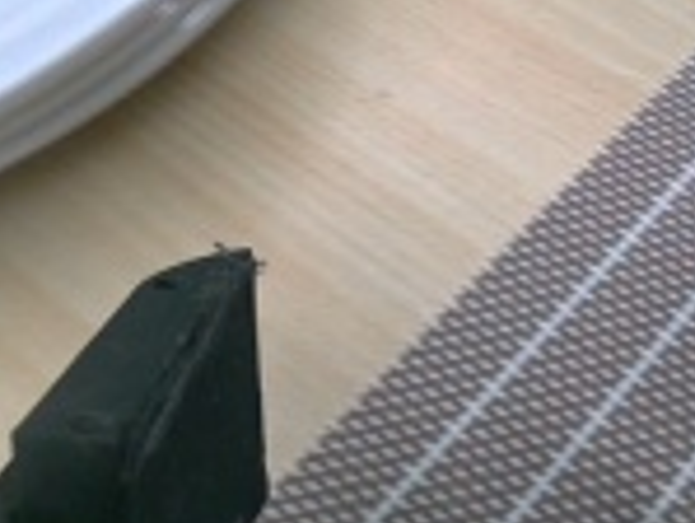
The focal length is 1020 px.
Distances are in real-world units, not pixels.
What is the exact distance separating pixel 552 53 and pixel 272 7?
0.152 ft

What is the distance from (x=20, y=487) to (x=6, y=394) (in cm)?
7.2

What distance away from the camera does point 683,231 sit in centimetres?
14.0

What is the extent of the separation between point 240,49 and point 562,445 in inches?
3.20

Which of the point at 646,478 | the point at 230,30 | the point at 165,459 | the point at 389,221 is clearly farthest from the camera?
the point at 230,30

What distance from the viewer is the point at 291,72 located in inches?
6.33

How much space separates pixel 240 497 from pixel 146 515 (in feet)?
0.077

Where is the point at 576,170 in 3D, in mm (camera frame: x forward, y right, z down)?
(147, 34, -13)

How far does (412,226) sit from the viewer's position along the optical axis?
14.4cm

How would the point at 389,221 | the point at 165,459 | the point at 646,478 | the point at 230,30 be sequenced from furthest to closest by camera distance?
the point at 230,30, the point at 389,221, the point at 646,478, the point at 165,459

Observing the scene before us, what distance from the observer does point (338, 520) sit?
0.124 m

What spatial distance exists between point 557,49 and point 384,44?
28mm

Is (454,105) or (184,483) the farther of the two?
(454,105)

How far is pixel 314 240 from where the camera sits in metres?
0.145

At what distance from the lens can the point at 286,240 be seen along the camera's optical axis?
14.5 cm

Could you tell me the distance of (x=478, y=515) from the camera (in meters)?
0.123

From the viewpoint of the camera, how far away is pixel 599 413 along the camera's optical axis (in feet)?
0.420

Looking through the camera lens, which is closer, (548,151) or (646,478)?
(646,478)

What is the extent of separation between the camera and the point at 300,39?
0.538 feet

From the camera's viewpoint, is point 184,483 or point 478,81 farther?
point 478,81

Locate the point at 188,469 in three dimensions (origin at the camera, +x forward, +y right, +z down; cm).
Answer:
(7.7, -1.2, 1.5)

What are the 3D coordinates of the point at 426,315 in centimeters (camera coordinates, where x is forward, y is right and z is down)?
(13.7, 1.1, 0.7)

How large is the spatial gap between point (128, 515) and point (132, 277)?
8.0cm
